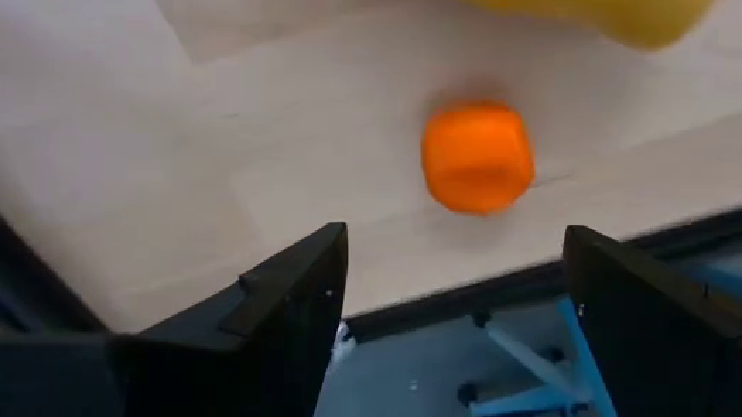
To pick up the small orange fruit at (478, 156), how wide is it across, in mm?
41 millimeters.
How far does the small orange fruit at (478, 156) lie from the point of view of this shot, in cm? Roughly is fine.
16 centimeters.
